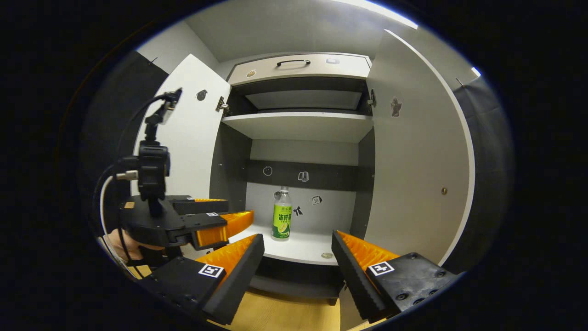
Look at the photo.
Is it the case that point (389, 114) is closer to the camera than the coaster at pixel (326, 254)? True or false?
true

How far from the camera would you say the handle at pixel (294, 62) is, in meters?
0.367

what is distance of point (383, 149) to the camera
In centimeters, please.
27.0

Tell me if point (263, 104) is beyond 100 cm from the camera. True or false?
false

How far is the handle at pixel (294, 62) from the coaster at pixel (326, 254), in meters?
0.703

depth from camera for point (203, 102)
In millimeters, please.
310

